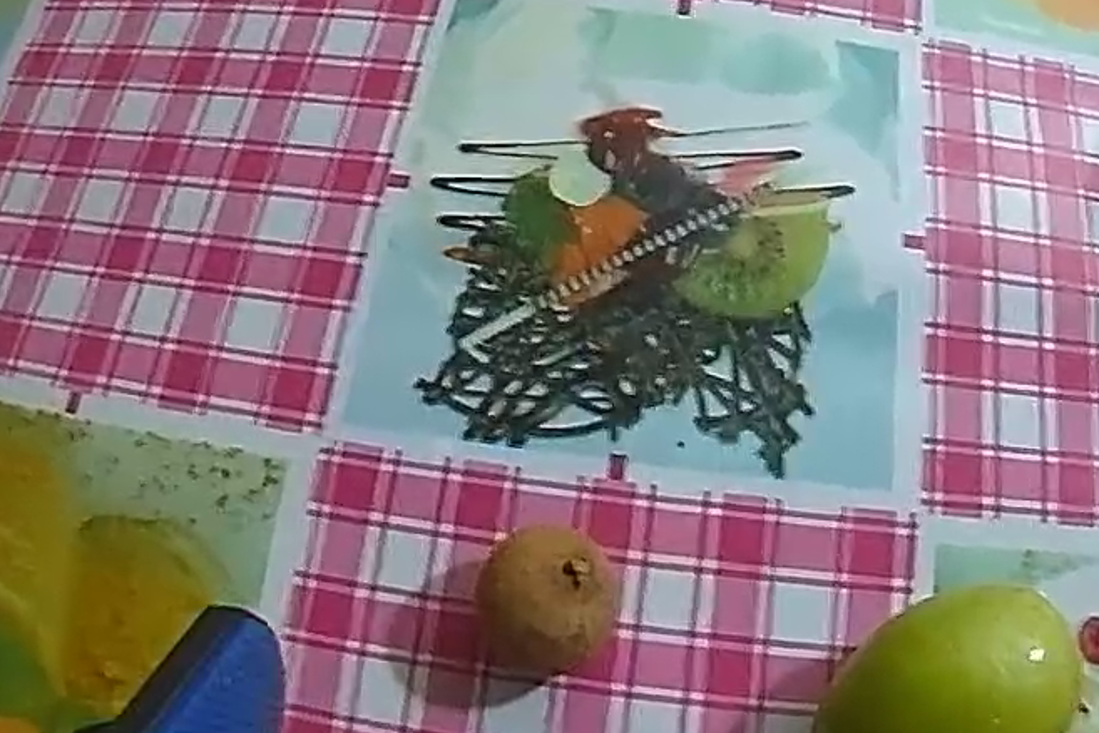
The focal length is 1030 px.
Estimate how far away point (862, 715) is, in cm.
15.9
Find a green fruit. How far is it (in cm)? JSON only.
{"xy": [955, 695], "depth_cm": 15.5}
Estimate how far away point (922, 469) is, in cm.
20.5
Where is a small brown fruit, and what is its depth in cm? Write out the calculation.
Pixel: (547, 588)
Edge pixels: (549, 526), (549, 675)
Apparent size = 675 - 526 = 149 px
Real size: about 2.6 cm
Depth = focal length * real size / apparent size = 1030 * 2.6 / 149 = 18.0 cm
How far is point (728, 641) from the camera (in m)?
0.188
